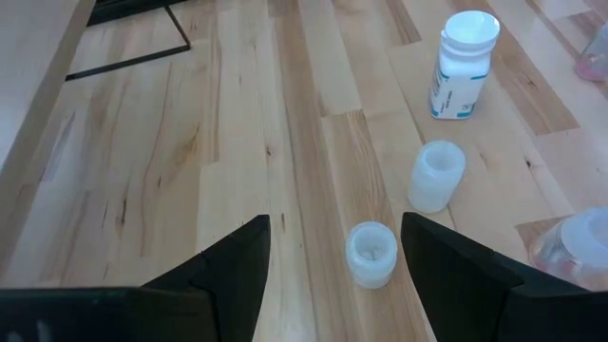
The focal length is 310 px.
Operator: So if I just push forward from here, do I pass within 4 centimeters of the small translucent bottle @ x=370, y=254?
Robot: No
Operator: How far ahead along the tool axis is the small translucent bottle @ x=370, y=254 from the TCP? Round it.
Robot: Looks like 6 centimeters.
